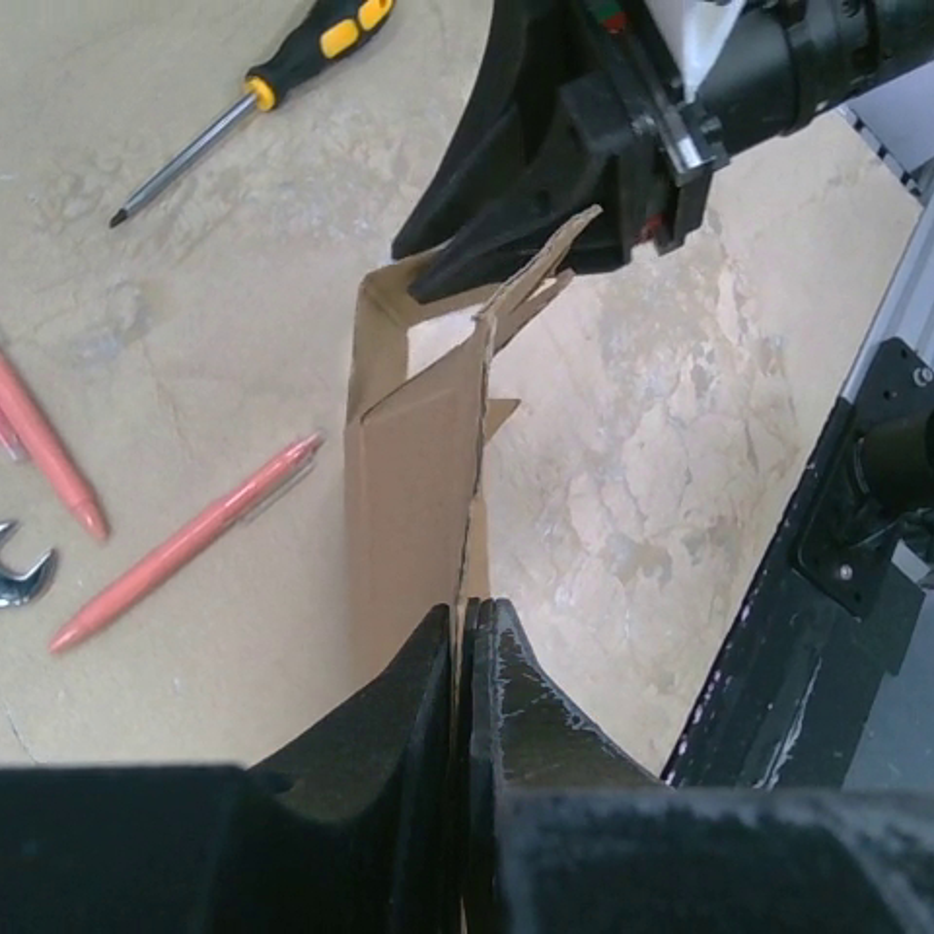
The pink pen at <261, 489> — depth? 38.3 cm from the camera.
